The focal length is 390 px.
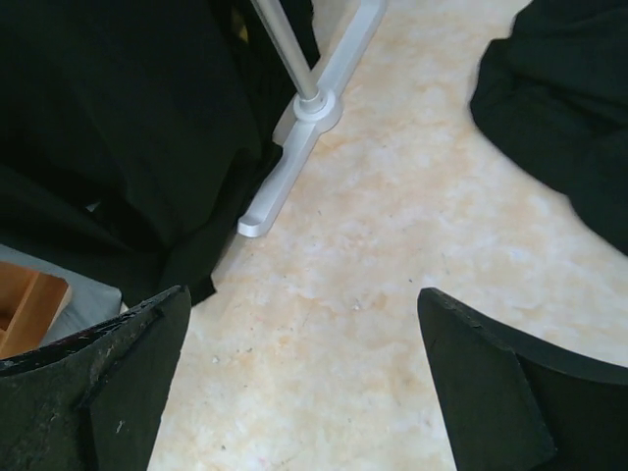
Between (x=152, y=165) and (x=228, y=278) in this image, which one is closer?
(x=152, y=165)

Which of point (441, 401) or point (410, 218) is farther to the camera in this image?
point (410, 218)

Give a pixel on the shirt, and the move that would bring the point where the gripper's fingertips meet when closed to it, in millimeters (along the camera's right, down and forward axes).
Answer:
(119, 129), offset (-162, -113, 175)

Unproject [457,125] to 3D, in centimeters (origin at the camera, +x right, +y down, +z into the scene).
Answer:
(16.7, -13.2, 44.3)

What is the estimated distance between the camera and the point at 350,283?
1.375 feet

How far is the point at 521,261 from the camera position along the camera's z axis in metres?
0.373

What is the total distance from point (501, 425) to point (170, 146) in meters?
0.346

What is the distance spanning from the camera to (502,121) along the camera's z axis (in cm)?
40.2

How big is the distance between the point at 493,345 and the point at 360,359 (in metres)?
0.314

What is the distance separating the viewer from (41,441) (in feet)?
0.222

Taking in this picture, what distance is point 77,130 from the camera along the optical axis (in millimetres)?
331

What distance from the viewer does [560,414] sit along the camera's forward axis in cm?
6.7

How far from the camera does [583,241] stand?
1.188ft

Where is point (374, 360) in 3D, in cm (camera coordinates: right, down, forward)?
(6.0, 12.2, 38.4)

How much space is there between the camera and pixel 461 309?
115 millimetres

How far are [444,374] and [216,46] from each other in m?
0.333

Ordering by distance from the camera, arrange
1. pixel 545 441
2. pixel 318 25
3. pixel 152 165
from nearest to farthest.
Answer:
1. pixel 545 441
2. pixel 152 165
3. pixel 318 25

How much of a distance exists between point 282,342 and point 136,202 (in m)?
0.210
